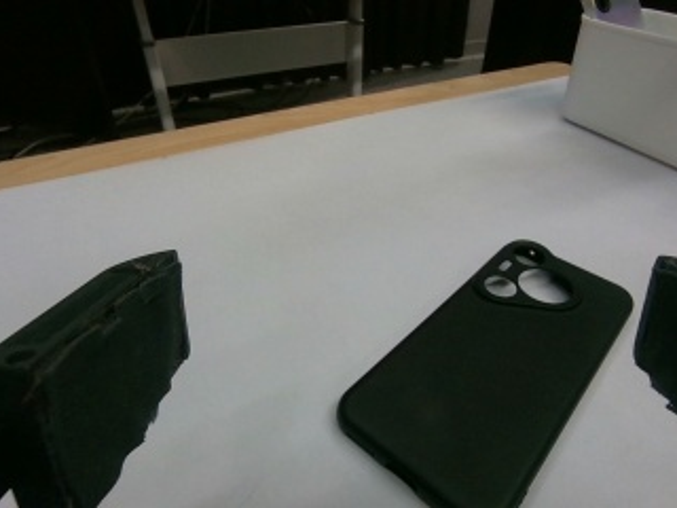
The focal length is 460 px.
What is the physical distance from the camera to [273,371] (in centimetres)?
21.6

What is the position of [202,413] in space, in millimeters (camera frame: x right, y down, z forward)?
(-58, 68, 199)

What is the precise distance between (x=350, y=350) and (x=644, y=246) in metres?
0.212

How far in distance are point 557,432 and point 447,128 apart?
316 mm

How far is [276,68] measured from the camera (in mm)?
1768

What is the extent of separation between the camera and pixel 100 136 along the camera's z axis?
5.280 ft

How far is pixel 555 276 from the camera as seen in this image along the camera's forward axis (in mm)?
252

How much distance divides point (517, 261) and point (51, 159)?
39.9 centimetres

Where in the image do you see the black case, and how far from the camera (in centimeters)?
(491, 367), 20.4 centimeters

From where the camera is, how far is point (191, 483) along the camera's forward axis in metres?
0.176

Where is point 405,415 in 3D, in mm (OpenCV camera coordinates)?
(27, 66, 185)

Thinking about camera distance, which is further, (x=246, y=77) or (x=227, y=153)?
(x=246, y=77)

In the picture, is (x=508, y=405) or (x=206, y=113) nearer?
(x=508, y=405)

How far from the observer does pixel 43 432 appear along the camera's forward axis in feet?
0.183

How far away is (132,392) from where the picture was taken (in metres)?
0.072

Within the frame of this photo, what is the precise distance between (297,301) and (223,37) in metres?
1.607

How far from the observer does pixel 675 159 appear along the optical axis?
1.192 ft

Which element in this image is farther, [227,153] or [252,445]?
[227,153]
